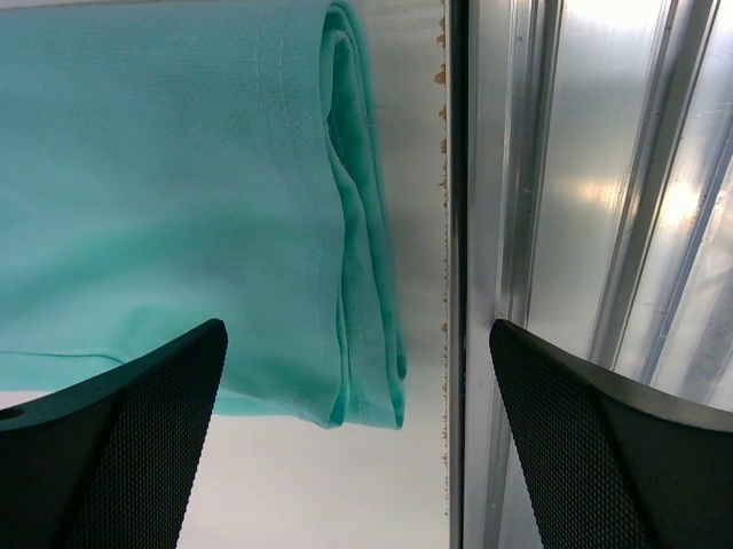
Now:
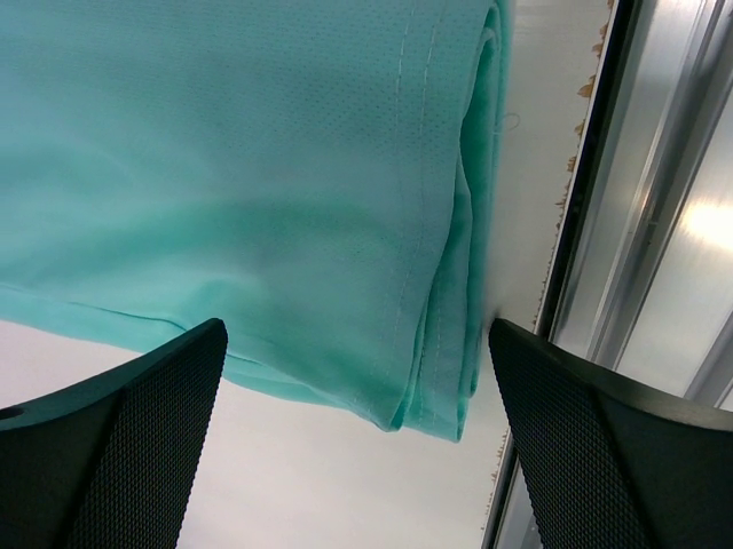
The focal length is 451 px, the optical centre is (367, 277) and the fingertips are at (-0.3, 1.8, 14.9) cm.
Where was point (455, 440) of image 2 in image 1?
[396, 427]
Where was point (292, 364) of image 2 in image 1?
[229, 377]
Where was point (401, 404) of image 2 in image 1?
[338, 399]
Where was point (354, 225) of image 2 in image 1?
[260, 230]
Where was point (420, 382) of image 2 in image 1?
[353, 375]
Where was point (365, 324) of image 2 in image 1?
[290, 325]
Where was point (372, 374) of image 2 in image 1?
[306, 374]
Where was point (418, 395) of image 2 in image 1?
[354, 388]
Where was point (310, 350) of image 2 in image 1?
[243, 360]
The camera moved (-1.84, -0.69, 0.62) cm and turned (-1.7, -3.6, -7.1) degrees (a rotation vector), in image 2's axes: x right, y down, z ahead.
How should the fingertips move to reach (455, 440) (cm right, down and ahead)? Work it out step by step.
Same point in image 1: (396, 427)
Lens distortion: small
With the camera's turn undone = (396, 427) rotated by (1.7, 3.6, 7.1) degrees = (406, 417)
Shift in x = 406 - 455 = -49 px
Pixels from centre = 406 - 367 = 39 px
Depth = (focal length · move right - pixels from centre · move ahead) / shift = (451 · (-1.84) - 39 · 0.62) / (-49) = (-829.84 - 24.18) / (-49) = -854.02 / (-49) = 17.4 cm
Right of the camera = (x - centre x) · depth / focal length = (455 - 367) · 17.4 / 451 = 3.4 cm
Down from the camera = (y - centre y) · depth / focal length = (440 - 277) · 17.4 / 451 = 6.3 cm
From the fingertips = (right, down, depth) - fingertips = (3.4, 6.3, 17.4) - (-0.3, 1.8, 14.9) = (3.7, 4.5, 2.5) cm
Would the fingertips close on that exact spot? no
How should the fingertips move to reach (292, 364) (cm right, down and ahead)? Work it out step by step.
Same point in image 1: (229, 377)
Lens distortion: small
With the camera's turn undone = (229, 377) rotated by (1.7, 3.6, 7.1) degrees = (250, 346)
Shift in x = 250 - 292 = -42 px
Pixels from centre = 250 - 367 = -117 px
Depth = (focal length · move right - pixels from centre · move ahead) / shift = (451 · (-1.84) - (-117) · 0.62) / (-42) = (-829.84 - (-72.54)) / (-42) = -757.3 / (-42) = 18.0 cm
Right of the camera = (x - centre x) · depth / focal length = (292 - 367) · 18.0 / 451 = -3.0 cm
Down from the camera = (y - centre y) · depth / focal length = (364 - 277) · 18.0 / 451 = 3.5 cm
From the fingertips = (right, down, depth) - fingertips = (-3.0, 3.5, 18.0) - (-0.3, 1.8, 14.9) = (-2.7, 1.7, 3.1) cm
Would the fingertips close on that exact spot? no
